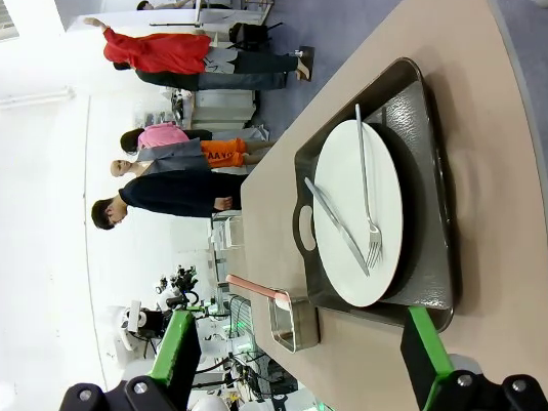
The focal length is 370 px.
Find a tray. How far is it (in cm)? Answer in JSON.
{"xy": [398, 100], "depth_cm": 42.1}
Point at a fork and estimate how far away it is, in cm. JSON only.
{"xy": [375, 234], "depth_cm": 46.9}
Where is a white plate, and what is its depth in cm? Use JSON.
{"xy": [339, 180], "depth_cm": 55.2}
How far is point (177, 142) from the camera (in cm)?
323.3
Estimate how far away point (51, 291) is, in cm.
402.2
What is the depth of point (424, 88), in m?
0.350
